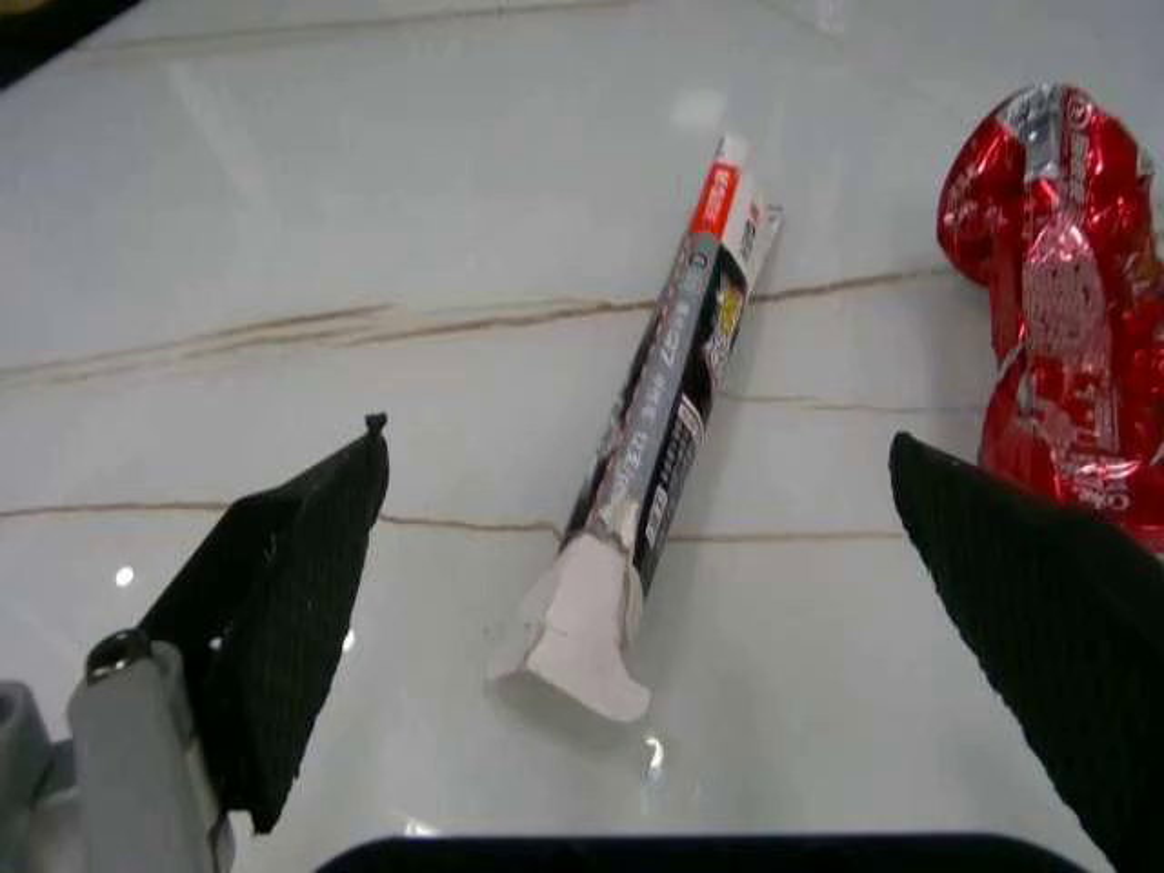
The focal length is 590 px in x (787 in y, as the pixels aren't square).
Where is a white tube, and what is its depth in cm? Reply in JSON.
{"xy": [657, 408], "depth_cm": 19.7}
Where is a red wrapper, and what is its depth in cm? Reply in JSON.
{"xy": [1053, 308], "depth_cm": 17.6}
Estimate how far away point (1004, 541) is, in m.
0.09
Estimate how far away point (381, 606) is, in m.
0.20
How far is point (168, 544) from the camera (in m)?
0.23
